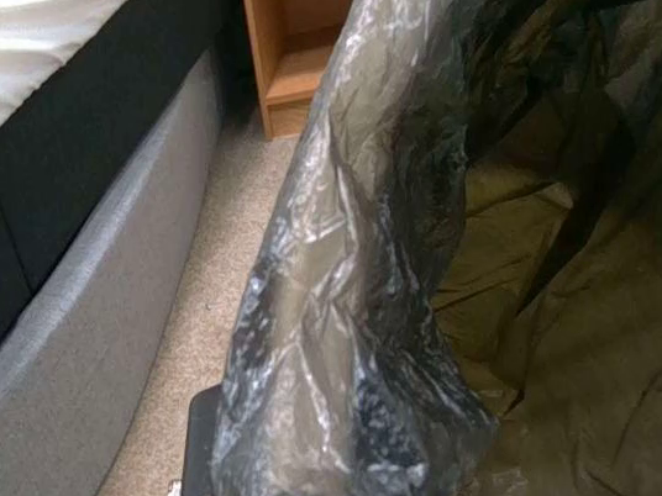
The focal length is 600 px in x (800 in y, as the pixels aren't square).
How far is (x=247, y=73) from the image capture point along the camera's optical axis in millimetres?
1309

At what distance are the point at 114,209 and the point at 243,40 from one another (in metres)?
0.707

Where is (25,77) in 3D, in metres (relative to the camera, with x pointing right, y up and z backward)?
(-0.261, 0.111, -0.487)

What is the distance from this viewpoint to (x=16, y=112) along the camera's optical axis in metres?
0.502

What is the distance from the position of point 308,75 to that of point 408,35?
114.1cm

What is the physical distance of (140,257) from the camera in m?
0.676

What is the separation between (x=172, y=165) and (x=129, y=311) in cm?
18.3

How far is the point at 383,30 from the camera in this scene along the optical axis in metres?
0.126

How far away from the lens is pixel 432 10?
0.422ft

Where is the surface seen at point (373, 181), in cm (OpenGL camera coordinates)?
(0.7, 0.9, -11.5)

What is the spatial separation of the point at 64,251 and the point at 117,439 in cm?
18.4

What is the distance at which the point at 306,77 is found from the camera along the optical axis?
1233 millimetres

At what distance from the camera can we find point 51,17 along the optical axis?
53.2 cm

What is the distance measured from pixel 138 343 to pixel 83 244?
0.129 meters

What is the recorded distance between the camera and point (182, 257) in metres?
0.802

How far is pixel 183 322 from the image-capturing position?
794 mm

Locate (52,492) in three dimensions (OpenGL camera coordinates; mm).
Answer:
(-270, -178, -533)

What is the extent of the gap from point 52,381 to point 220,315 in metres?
0.294
